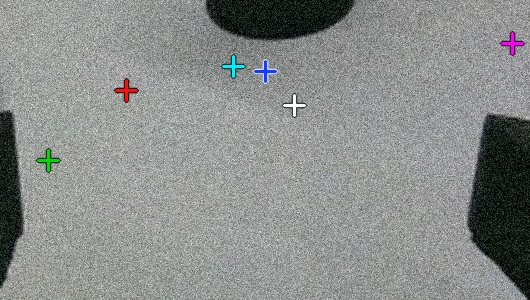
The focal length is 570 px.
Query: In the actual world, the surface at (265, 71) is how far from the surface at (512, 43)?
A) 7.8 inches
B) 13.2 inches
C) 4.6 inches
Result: C)
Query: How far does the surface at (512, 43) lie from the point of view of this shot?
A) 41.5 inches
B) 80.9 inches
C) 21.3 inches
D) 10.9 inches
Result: D)
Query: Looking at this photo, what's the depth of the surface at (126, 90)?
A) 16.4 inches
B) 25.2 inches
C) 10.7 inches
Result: C)
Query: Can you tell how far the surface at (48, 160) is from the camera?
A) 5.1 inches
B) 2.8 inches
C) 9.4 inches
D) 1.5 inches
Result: C)
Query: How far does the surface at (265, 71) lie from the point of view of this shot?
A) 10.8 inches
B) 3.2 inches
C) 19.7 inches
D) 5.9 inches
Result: A)
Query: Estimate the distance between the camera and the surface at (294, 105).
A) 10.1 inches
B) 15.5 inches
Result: A)
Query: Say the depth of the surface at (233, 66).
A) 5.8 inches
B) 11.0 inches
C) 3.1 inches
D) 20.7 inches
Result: B)
